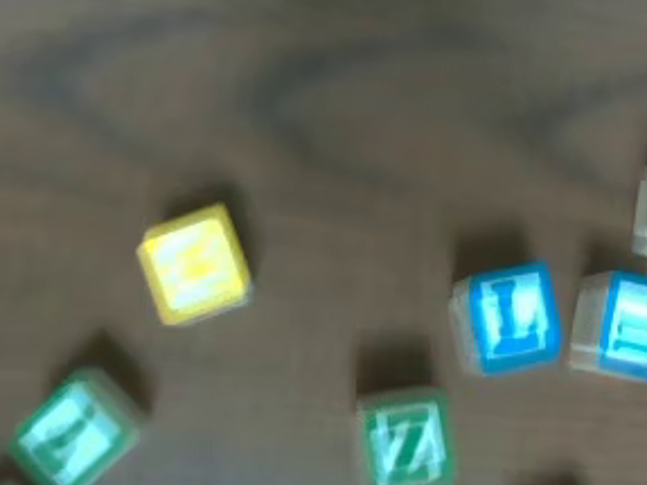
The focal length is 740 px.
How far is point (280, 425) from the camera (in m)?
0.285
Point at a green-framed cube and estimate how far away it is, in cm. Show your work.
Location: (77, 434)
Edges: (45, 404), (107, 466)
Size in the image = √((107 - 45)² + (466 - 404)²) = 88 px
Real size ≈ 3.0 cm
Distance = focal length · real size / size in the image = 740 · 3.0 / 88 = 25.2 cm
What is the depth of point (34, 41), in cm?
28.6
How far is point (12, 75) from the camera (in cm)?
28.4
